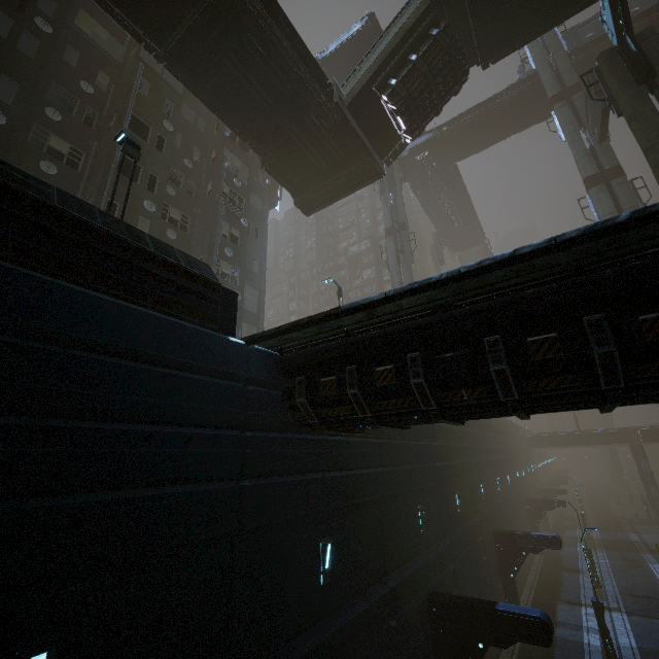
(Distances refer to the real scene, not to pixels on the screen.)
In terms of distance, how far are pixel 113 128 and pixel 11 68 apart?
393 centimetres

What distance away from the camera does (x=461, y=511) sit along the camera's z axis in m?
17.5

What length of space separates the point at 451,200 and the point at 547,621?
43.9 meters

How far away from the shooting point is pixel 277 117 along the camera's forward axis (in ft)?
56.6

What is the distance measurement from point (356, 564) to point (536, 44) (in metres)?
42.5

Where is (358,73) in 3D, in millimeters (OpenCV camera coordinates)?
(1545, -13469, 17344)

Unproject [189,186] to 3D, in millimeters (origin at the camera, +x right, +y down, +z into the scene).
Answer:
(-9362, -9569, 22109)

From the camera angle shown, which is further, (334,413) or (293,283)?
(293,283)

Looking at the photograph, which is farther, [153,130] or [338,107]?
[153,130]

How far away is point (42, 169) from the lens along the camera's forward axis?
14.9 metres

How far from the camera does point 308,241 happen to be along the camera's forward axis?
221 ft

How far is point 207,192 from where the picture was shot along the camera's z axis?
72.8 ft

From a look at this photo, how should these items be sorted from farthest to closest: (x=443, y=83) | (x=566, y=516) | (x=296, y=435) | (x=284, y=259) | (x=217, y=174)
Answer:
(x=284, y=259) > (x=566, y=516) > (x=217, y=174) > (x=443, y=83) > (x=296, y=435)

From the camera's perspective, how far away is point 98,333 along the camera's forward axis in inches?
192

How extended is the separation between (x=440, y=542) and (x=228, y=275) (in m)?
18.3

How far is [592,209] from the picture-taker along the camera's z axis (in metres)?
23.8

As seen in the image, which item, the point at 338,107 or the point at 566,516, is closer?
the point at 338,107

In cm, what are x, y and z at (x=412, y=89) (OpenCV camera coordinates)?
(409, -1187, 1627)

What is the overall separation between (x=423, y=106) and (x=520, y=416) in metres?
17.2

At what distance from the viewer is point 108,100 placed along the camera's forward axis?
18.0 meters

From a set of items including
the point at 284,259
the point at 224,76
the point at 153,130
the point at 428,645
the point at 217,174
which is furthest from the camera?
the point at 284,259

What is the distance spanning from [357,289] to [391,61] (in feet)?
133

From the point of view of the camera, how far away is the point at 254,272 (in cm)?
2525
